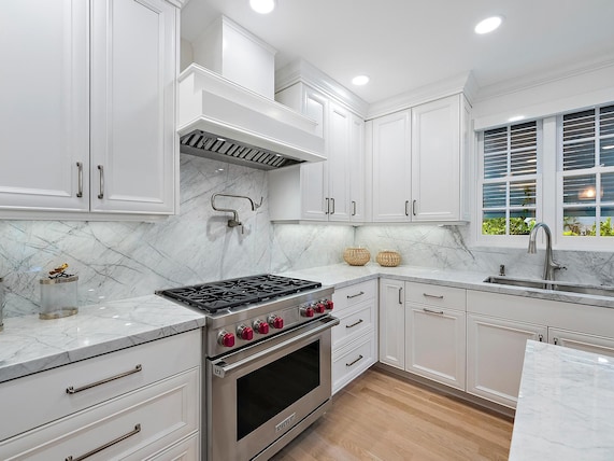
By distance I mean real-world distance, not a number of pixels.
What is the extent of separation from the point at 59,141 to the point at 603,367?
2.04 meters

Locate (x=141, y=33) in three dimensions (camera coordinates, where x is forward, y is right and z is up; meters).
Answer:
(1.44, -0.81, 0.96)

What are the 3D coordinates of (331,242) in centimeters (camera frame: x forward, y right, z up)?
(322, 26, -13)

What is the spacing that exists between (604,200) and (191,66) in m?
3.08

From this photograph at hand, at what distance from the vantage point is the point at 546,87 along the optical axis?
2509 millimetres

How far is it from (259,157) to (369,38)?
1107 millimetres

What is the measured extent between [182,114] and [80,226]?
31.2 inches

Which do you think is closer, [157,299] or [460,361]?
[157,299]

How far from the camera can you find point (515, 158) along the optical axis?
9.01 ft

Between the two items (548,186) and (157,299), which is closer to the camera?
(157,299)

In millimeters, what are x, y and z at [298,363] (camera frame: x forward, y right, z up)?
(1811, -54, -804)

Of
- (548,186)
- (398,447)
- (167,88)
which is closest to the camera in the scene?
(167,88)

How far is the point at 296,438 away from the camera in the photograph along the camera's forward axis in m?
1.90

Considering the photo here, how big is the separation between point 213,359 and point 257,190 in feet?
4.64

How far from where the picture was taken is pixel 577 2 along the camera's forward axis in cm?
174

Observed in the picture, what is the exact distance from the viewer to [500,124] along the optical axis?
2711mm

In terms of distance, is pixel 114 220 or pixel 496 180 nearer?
pixel 114 220

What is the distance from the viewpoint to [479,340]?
2.23 m

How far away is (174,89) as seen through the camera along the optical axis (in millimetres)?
1559

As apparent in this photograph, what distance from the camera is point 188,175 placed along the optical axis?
197cm

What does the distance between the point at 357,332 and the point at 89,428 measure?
6.09 ft

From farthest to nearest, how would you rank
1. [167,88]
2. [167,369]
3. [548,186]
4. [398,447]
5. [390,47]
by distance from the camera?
1. [548,186]
2. [390,47]
3. [398,447]
4. [167,88]
5. [167,369]

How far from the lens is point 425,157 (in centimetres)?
278
